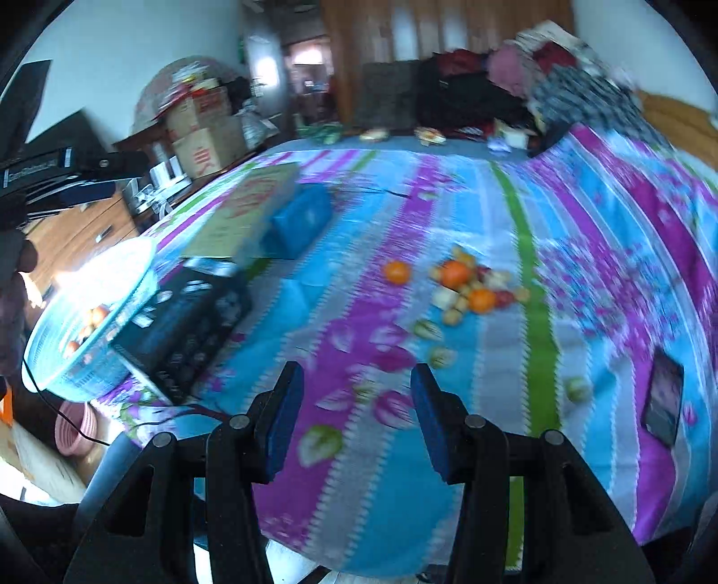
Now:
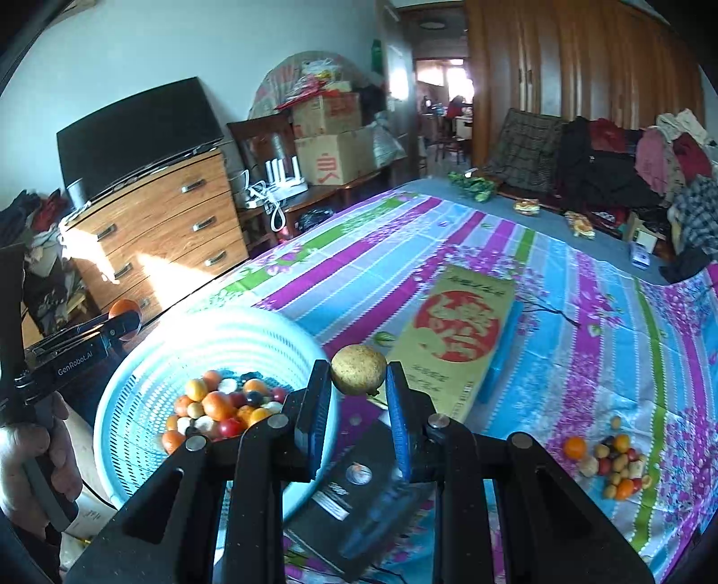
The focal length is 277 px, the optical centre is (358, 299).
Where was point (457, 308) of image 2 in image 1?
[250, 189]
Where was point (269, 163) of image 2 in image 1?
[154, 169]
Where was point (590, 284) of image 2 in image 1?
[431, 170]
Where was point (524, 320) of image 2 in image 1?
[344, 203]
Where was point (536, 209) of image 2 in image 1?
[384, 135]
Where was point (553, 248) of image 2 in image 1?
[394, 156]
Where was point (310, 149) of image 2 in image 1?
[186, 147]
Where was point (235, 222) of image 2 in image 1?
[130, 226]
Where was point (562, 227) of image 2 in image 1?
[412, 142]
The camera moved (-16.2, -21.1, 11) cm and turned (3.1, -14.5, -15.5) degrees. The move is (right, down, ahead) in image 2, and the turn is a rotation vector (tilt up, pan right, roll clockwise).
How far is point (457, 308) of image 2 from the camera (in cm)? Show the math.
In image 1: (250, 189)
Lens distortion: too large to triangulate
Depth ≈ 36.1 cm
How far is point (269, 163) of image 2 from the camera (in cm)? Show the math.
In image 1: (154, 169)
Lens distortion: too large to triangulate
Depth ≈ 143.3 cm
